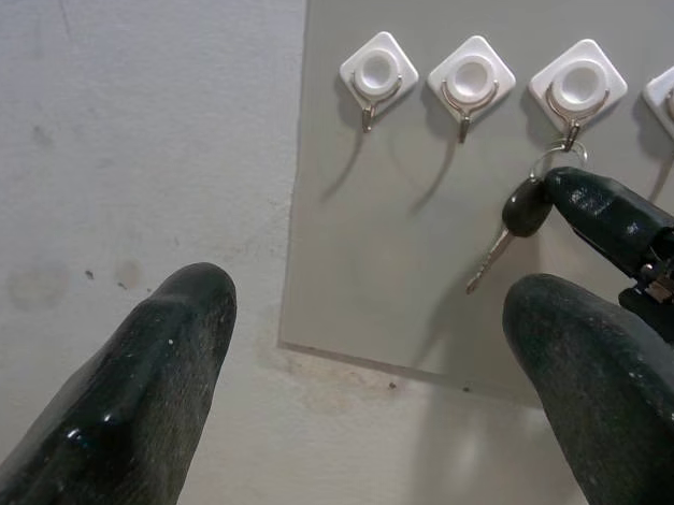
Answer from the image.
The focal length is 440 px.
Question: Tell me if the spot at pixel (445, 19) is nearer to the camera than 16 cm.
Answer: No

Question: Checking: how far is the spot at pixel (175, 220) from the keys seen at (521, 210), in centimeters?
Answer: About 26.7 cm

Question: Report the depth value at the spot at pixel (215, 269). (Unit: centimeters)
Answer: About 9.8 cm

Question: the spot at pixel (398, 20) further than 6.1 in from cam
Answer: Yes

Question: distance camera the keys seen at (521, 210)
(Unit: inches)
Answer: About 10.7 in

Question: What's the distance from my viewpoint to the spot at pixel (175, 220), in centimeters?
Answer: About 36.5 cm

